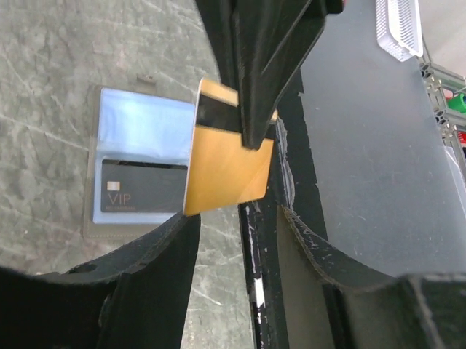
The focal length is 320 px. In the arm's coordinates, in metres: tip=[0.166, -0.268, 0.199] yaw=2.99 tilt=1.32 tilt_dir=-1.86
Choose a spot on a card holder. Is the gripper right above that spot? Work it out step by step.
Card holder: at (139, 123)
Spot straight below the gripper: (153, 260)
Offset right in the picture ≈ -0.036 m
Offset up in the picture ≈ 0.130 m
Picture right, in the arm's axes = (cos(yaw), sin(yaw)) = (cos(2.99), sin(2.99)) = (-0.989, 0.151)
Picture up, in the arm's axes = (-sin(yaw), cos(yaw)) = (-0.151, -0.989)
Move = offset right × picture right + offset up × picture up = -0.036 × (-0.989, 0.151) + 0.130 × (-0.151, -0.989) = (0.016, -0.134) m
New position = tip + move = (0.166, -0.268) + (0.016, -0.134) = (0.182, -0.402) m
Length of the move = √(0.016² + (-0.134)²) = 0.135 m
Lined up (within 0.02 m)? 0.135 ≥ 0.02, so no
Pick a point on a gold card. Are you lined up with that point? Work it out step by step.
Gold card: at (226, 171)
Spot straight below the gripper: (153, 260)
Offset right in the picture ≈ -0.010 m, ignoring height (the point only appears right of the landing spot because of the viewpoint)
Offset up in the picture ≈ 0.016 m
Picture right, in the arm's axes = (cos(yaw), sin(yaw)) = (cos(2.99), sin(2.99)) = (-0.989, 0.151)
Picture up, in the arm's axes = (-sin(yaw), cos(yaw)) = (-0.151, -0.989)
Move = offset right × picture right + offset up × picture up = -0.010 × (-0.989, 0.151) + 0.016 × (-0.151, -0.989) = (0.007, -0.017) m
New position = tip + move = (0.166, -0.268) + (0.007, -0.017) = (0.173, -0.285) m
Length of the move = √(0.007² + (-0.017)²) = 0.018 m
Lined up (within 0.02 m)? 0.018 < 0.02, so yes
